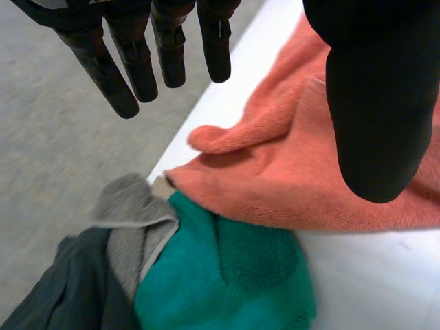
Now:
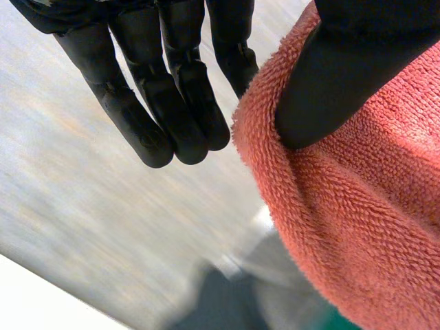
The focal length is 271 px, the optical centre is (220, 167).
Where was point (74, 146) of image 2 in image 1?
out of view
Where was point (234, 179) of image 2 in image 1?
[103, 152]
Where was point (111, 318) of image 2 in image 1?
out of view
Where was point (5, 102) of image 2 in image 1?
out of view
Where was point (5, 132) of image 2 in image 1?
out of view
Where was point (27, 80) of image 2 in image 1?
out of view
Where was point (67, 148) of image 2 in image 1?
out of view
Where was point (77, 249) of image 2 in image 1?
out of view
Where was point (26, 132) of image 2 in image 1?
out of view
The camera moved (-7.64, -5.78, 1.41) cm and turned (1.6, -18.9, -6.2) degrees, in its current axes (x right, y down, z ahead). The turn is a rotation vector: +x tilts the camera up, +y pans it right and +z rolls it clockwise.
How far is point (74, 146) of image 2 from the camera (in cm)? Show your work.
Same point in image 1: out of view, so can't triangulate
Depth by eye ≈ 50.9 cm
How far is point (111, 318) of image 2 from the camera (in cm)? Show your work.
Same point in image 1: out of view, so can't triangulate
Depth by eye ≈ 56.1 cm
